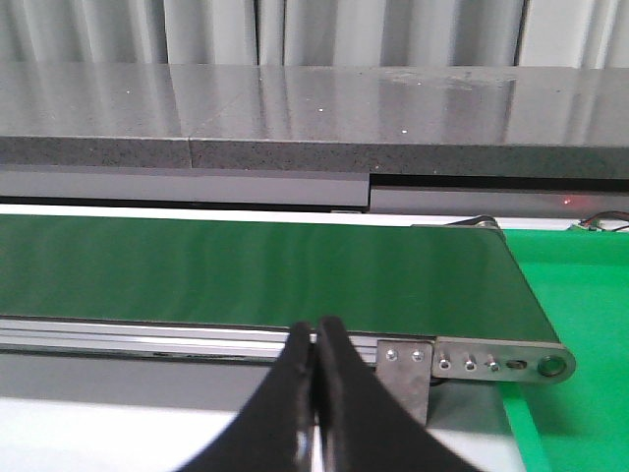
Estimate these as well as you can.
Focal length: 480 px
The estimated depth of the surface at (473, 40) from the camera is 1.191 metres.
As far as I can tell, the surface at (315, 49) is 1.222 metres from the camera.
The segment joining the surface at (308, 262) and the surface at (473, 40) has a length of 1.030 metres.
Of the two, the surface at (308, 262) and the surface at (610, 257), the one nearest the camera is the surface at (308, 262).
The camera is separated from the surface at (600, 38) by 1.077 metres.
The distance between the camera and the surface at (248, 207) comes out to 0.637 metres.
The camera sees the surface at (95, 439) at a depth of 0.312 metres.
In the real scene, the surface at (610, 257) and the surface at (95, 439) are separated by 0.480 metres, point to point.
